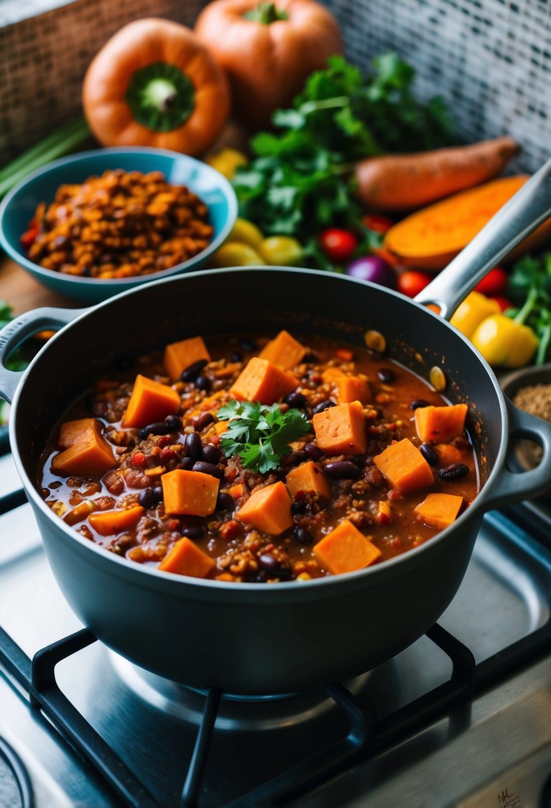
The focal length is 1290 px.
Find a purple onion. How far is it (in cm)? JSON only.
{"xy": [372, 270], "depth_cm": 105.0}
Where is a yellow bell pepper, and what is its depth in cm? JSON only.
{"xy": [505, 341], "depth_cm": 97.4}
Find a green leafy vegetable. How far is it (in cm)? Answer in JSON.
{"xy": [260, 433], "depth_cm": 79.6}
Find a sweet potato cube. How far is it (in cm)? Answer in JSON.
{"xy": [345, 549], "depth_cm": 75.0}
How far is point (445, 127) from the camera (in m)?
1.153
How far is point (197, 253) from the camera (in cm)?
102.9
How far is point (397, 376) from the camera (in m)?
0.883
